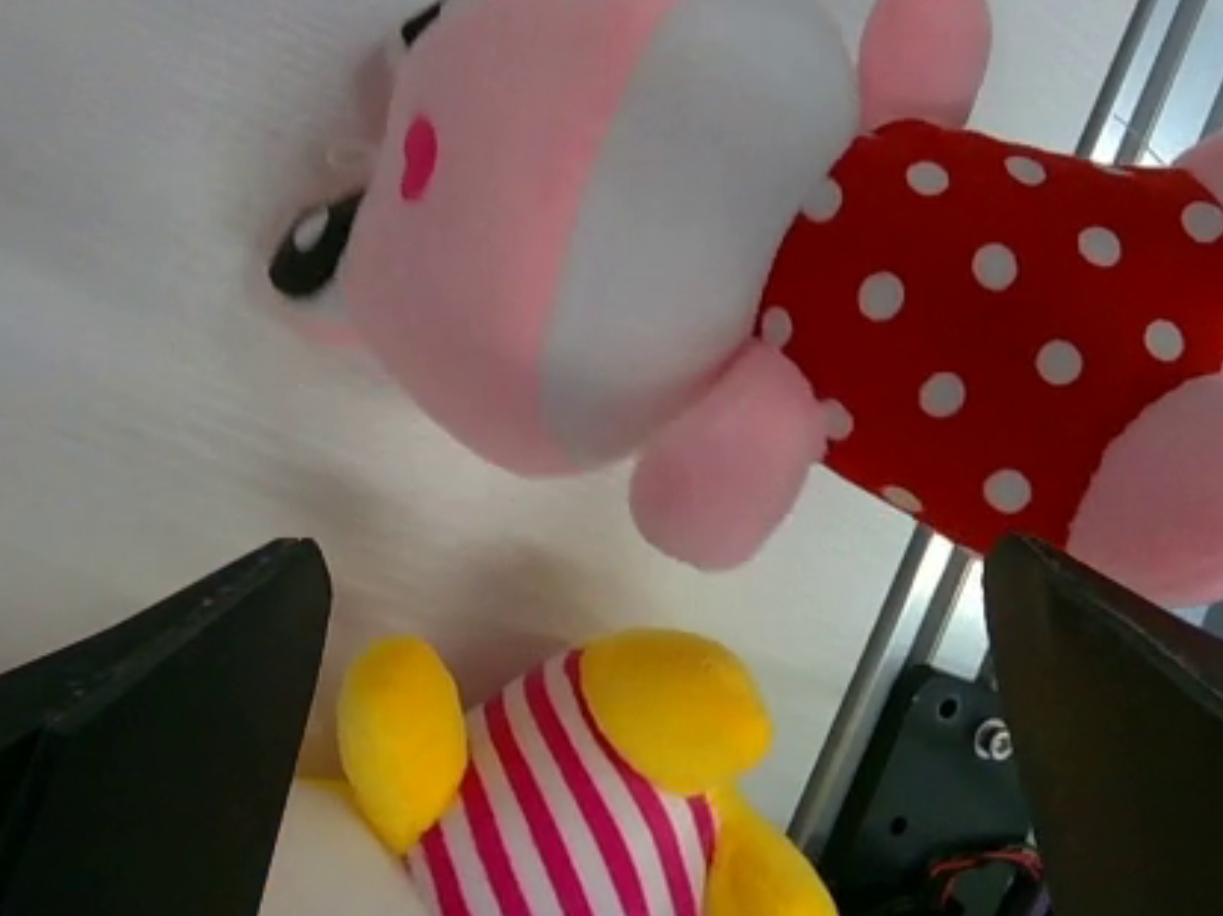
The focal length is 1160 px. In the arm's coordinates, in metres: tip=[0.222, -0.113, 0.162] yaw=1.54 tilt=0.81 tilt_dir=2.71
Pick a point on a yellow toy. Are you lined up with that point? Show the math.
Yellow toy: pixel (542, 849)
Spot straight below the gripper: (522, 483)
Error right in the picture ≈ 0.008 m
Error up in the picture ≈ -0.084 m
Picture right, in the arm's axes = (cos(yaw), sin(yaw)) = (cos(1.54), sin(1.54)) = (0.031, 1.000)
Picture up, in the arm's axes = (-sin(yaw), cos(yaw)) = (-1.000, 0.031)
Move = error right · picture right + error up · picture up = 0.008 · (0.031, 1.000) + (-0.084) · (-1.000, 0.031) = (0.084, 0.005) m
New position = tip + move = (0.222, -0.113) + (0.084, 0.005) = (0.306, -0.108) m
Distance to move = √(0.084² + 0.005²) = 0.084 m
Lined up (within 0.02 m)? 0.084 ≥ 0.02, so no
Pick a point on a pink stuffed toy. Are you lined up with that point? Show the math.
Pink stuffed toy: pixel (607, 255)
Spot straight below the gripper: (522, 483)
Error right in the picture ≈ 0.010 m
Error up in the picture ≈ 0.040 m
Picture right, in the arm's axes = (cos(yaw), sin(yaw)) = (cos(1.54), sin(1.54)) = (0.031, 1.000)
Picture up, in the arm's axes = (-sin(yaw), cos(yaw)) = (-1.000, 0.031)
Move = error right · picture right + error up · picture up = 0.010 · (0.031, 1.000) + 0.040 · (-1.000, 0.031) = (-0.040, 0.011) m
New position = tip + move = (0.222, -0.113) + (-0.040, 0.011) = (0.182, -0.102) m
Distance to move = √((-0.040)² + 0.011²) = 0.041 m
Lined up (within 0.02 m)? 0.041 ≥ 0.02, so no
